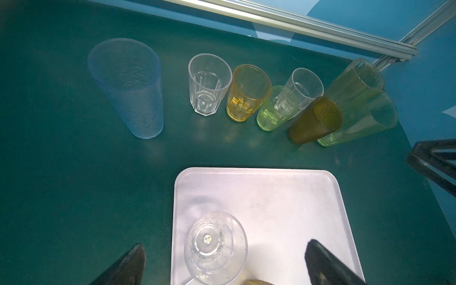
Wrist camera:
In image coordinates, is the tray located at (x=287, y=207) located right or left of the pale blue tumbler located at (x=124, y=63)? -> right
As seen in the frame, should the pale blue tumbler located at (x=124, y=63) be carried up or down to reach the tray located at (x=287, y=207)? -> down
Would getting the tray located at (x=287, y=207) to the pale blue tumbler located at (x=124, y=63) involve moving it closer to the camera or farther from the camera? -> closer
